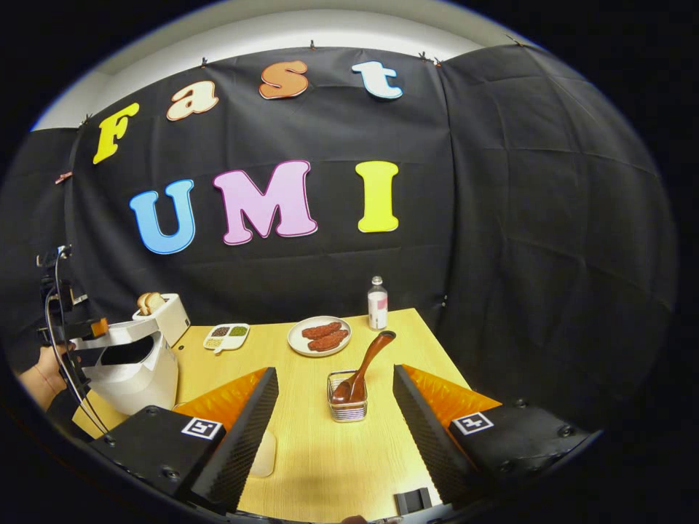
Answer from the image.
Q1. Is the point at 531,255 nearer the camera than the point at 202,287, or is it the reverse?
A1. the point at 531,255

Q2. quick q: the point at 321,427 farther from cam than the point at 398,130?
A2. no

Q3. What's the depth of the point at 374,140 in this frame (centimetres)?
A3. 77.6 centimetres

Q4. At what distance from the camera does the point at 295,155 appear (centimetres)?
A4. 73.2 centimetres

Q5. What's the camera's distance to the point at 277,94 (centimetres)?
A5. 64.3 centimetres

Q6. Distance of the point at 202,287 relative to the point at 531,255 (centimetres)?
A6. 123.2 centimetres

